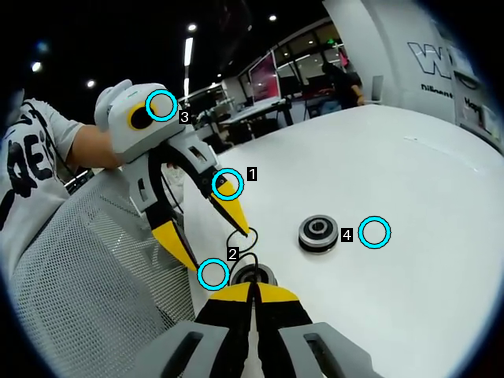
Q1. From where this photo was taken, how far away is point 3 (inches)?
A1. 4.5 in.

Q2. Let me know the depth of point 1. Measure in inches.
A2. 5.6 in.

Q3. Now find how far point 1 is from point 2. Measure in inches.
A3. 4.3 in.

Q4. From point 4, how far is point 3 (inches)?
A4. 9.8 in.

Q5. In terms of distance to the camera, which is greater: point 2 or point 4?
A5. Point 2.

